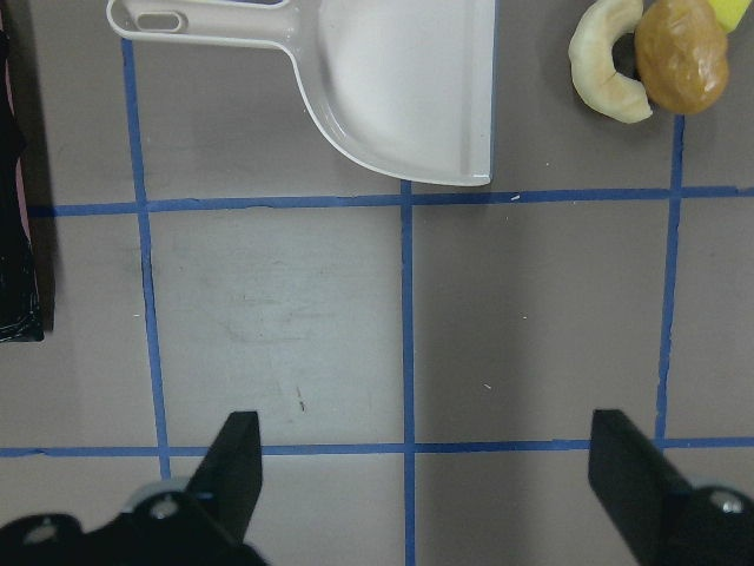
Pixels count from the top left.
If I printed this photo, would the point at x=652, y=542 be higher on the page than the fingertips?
no
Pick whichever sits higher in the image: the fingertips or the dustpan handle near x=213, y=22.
the dustpan handle near x=213, y=22
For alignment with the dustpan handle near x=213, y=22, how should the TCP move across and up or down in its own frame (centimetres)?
left by 14.3 centimetres, up by 17.2 centimetres
